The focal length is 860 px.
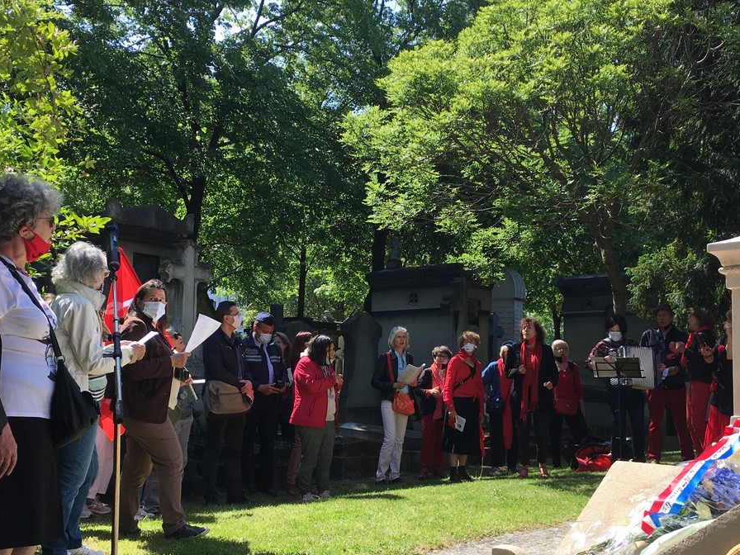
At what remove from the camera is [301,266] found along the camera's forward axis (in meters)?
33.5

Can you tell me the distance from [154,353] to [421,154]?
36.3ft

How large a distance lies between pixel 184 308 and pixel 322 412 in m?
4.44

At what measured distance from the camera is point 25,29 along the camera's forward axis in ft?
16.7

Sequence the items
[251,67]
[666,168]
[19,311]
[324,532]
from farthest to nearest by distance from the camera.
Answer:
1. [251,67]
2. [666,168]
3. [324,532]
4. [19,311]

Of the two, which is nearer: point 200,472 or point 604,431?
point 200,472

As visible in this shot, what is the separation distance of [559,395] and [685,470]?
754 cm

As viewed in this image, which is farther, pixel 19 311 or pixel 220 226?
pixel 220 226

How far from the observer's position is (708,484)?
5017 millimetres

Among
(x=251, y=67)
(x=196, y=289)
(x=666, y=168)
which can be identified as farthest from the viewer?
(x=251, y=67)

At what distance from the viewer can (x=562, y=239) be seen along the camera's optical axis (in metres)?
22.3

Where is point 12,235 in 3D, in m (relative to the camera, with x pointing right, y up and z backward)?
(-1.64, 0.19, -3.96)

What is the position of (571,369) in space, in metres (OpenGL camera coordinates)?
(3.07, -1.40, -13.05)

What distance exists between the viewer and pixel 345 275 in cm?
3143

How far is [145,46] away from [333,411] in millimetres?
16399

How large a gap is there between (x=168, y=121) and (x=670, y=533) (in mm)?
20368

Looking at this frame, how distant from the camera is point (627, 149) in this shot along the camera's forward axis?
18505 millimetres

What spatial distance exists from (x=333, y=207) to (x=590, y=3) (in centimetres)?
1251

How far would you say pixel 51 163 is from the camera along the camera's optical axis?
5.77 m

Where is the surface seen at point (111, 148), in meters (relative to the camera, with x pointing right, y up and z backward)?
(-6.61, 3.29, -22.19)

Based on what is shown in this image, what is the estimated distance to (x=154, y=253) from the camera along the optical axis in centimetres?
1368

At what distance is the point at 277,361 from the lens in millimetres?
11185

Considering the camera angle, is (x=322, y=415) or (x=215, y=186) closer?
(x=322, y=415)
